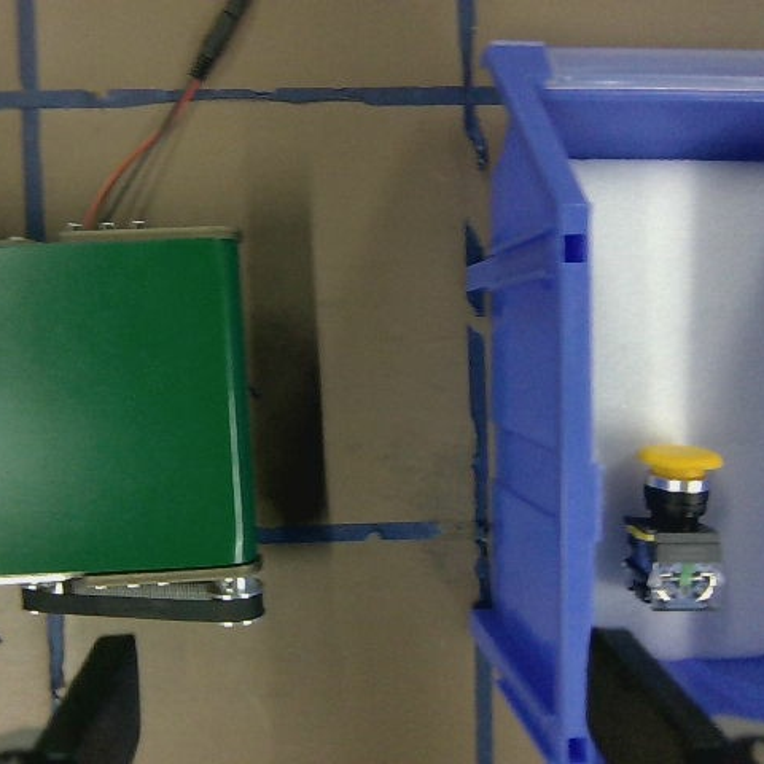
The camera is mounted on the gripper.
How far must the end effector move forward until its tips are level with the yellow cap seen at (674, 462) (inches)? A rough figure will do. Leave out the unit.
8
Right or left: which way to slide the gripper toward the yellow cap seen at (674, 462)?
right
